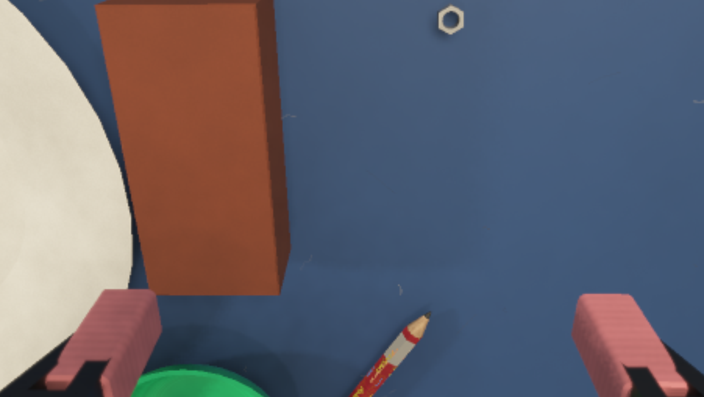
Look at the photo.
- How far must the end effector travel sideways and vertically to aim directly at the nut? Roughly is fine.
- You'd go 3 centimeters to the right and 2 centimeters up.
- Closer to the TCP: the block or the pencil?
- the block
- Report the distance the nut lies ahead of the fingertips along the gripper's heading. Roughly is fine.
- 15 centimeters or so.
